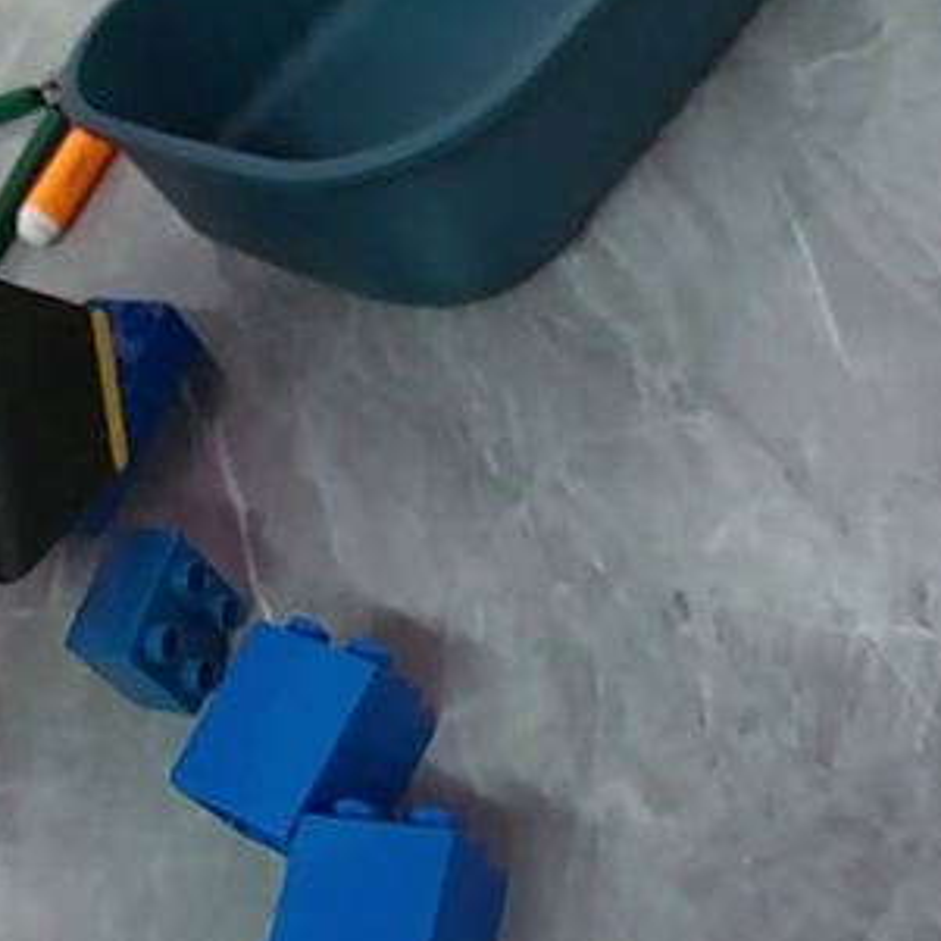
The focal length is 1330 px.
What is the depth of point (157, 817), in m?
0.29
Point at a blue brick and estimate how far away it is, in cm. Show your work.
Position in the image: (311, 723)
Opposite edges: (256, 838), (365, 641)
Size in the image = sqrt((365 - 256)^2 + (838 - 641)^2) = 225 px
True size ≈ 4.4 cm
Distance from the camera = focal length * true size / size in the image = 1330 * 4.4 / 225 = 26.0 cm
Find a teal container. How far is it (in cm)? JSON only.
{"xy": [417, 45], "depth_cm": 39.6}
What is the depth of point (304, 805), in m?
0.24
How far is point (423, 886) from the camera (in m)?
0.23
